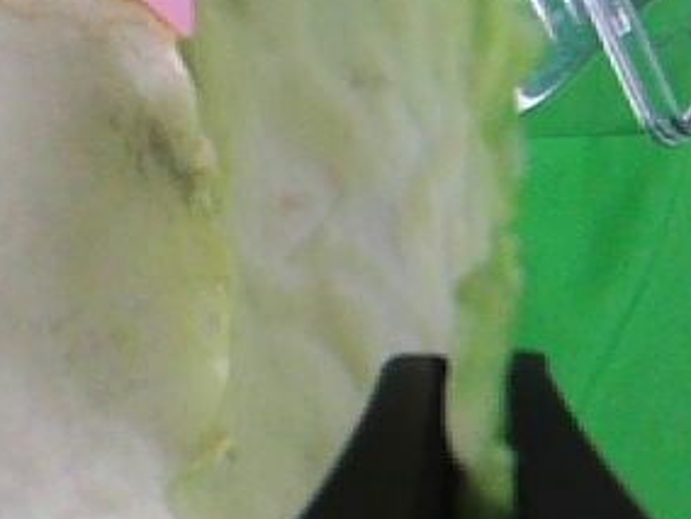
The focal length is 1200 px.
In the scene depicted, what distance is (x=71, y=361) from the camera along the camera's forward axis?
0.536ft

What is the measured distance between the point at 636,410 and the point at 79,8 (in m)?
0.174

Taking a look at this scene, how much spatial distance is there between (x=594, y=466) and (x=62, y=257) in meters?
0.089

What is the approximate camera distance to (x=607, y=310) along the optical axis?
28.3 cm

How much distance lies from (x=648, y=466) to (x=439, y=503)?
208mm

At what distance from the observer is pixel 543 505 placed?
89 millimetres

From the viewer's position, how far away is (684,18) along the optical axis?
0.282 metres

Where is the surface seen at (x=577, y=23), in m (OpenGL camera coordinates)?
(0.046, 0.047, -0.232)

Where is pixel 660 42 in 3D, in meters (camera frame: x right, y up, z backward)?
(0.074, 0.051, -0.274)

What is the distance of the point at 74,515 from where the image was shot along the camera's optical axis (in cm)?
16.4

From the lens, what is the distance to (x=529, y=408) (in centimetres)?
10.4

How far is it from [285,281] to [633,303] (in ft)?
0.544

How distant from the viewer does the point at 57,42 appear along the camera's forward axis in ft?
0.539

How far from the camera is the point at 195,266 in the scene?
17.6cm

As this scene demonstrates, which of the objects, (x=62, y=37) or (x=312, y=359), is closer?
(x=312, y=359)

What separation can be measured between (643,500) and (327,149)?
7.22 inches

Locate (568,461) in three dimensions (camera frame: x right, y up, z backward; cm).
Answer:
(1.7, -1.6, -9.5)

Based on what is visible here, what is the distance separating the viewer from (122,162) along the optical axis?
0.169m
